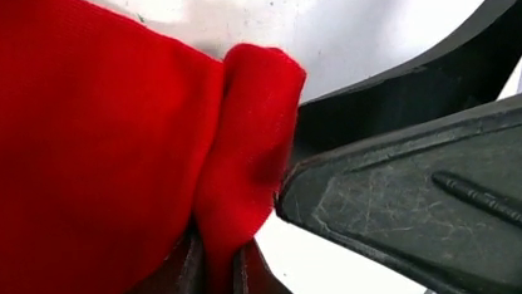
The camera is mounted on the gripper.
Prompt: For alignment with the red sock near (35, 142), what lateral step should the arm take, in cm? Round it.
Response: 4 cm left

